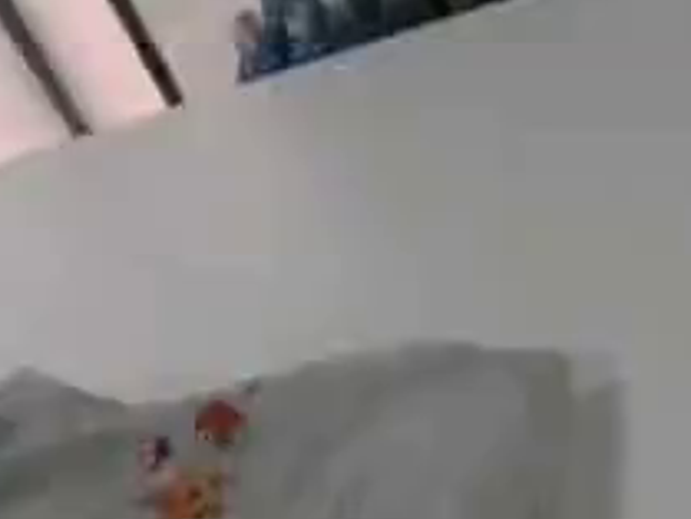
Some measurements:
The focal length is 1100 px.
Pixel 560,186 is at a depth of 40.8 centimetres.
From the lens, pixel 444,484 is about 30.0 centimetres away.
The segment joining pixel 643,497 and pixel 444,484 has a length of 5.8 centimetres.
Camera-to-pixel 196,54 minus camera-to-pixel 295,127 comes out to 162.2 centimetres.
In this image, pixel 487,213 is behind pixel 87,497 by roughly 7.0 centimetres.
